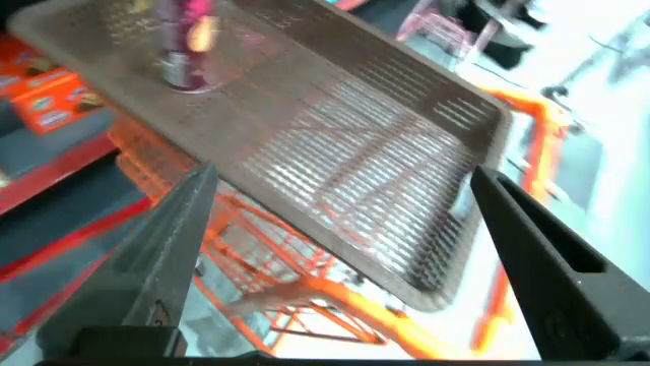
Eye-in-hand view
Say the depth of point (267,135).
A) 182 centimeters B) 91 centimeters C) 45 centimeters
C) 45 centimeters
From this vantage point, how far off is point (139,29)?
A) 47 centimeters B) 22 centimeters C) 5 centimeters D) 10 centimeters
A) 47 centimeters
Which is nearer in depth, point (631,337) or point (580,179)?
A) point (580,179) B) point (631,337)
B) point (631,337)
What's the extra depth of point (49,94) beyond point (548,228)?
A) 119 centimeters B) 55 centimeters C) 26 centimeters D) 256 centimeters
B) 55 centimeters
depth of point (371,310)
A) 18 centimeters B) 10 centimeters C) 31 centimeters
C) 31 centimeters
